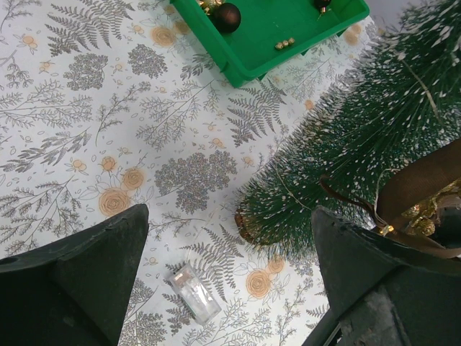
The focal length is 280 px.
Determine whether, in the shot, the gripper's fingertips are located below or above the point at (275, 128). Below.
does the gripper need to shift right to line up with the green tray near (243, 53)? Yep.
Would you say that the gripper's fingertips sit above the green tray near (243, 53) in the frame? Nope.
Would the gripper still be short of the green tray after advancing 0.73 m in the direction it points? Nope.
